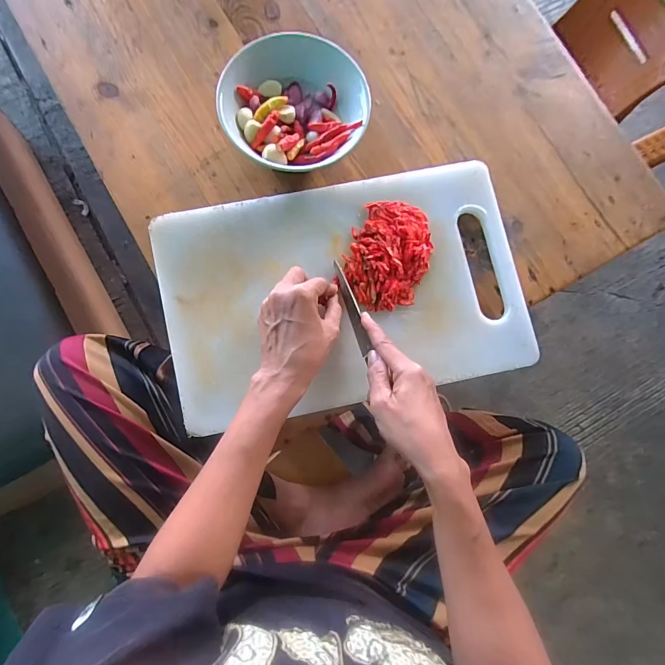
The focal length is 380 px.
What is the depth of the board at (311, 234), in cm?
42.7
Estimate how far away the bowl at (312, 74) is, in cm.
42.0
